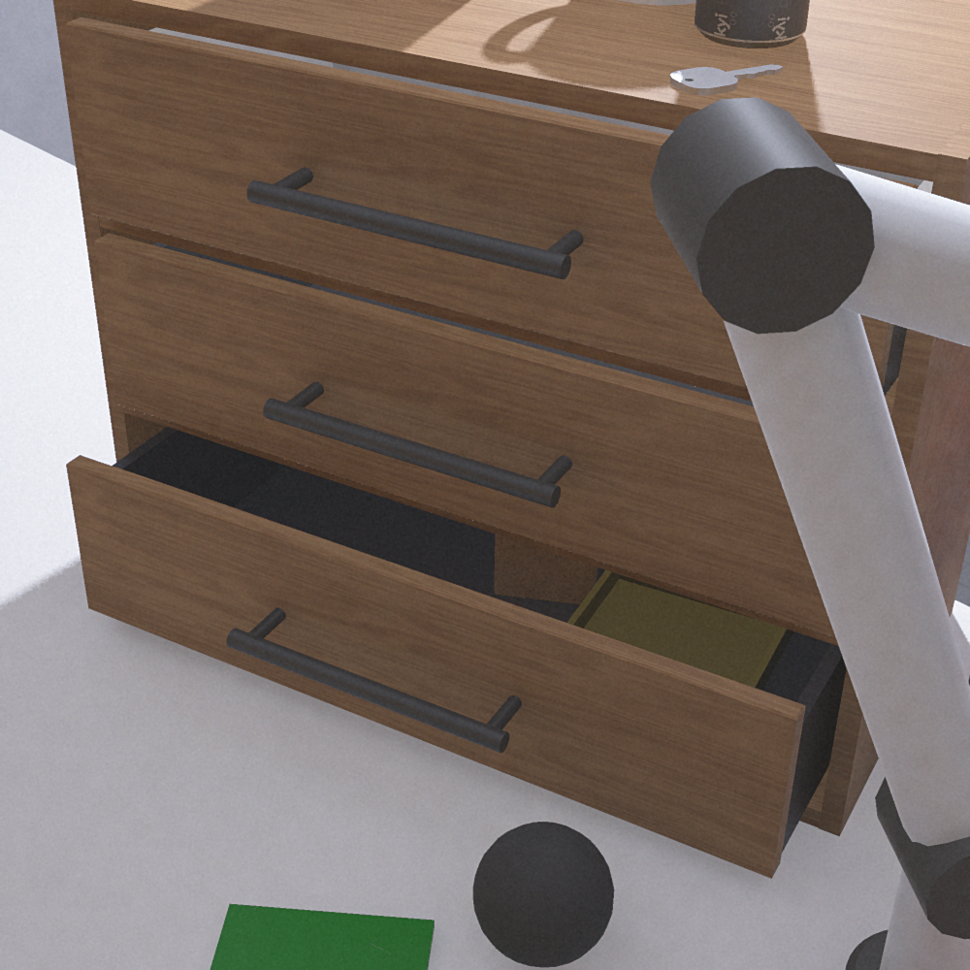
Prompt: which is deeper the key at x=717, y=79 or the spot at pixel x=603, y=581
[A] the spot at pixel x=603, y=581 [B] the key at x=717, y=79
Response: [A] the spot at pixel x=603, y=581

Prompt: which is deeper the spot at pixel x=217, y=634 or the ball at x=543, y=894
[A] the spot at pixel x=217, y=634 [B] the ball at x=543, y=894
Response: [A] the spot at pixel x=217, y=634

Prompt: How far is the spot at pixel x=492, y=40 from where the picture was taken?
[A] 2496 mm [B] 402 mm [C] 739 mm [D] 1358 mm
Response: [C] 739 mm

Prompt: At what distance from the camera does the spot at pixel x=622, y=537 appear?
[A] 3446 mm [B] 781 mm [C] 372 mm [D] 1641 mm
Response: [B] 781 mm

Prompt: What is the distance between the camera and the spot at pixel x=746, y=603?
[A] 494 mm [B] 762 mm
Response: [B] 762 mm

